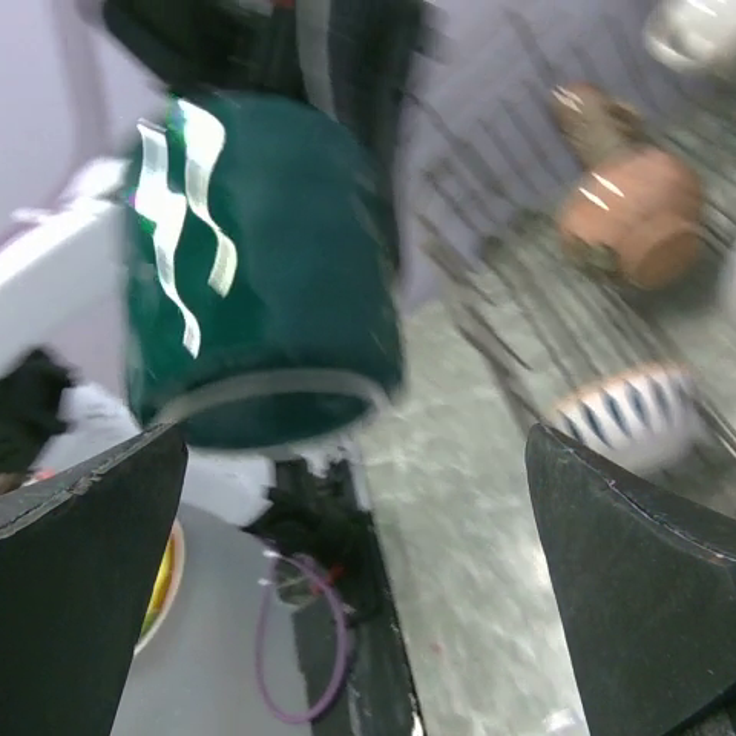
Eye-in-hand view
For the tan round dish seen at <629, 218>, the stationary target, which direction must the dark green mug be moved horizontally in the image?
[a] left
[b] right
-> b
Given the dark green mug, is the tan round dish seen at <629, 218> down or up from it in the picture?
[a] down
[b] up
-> b
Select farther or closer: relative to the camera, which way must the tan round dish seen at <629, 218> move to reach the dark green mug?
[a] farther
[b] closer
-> b
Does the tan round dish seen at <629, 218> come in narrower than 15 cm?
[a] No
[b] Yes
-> b
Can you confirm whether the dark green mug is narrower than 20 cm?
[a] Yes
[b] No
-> a
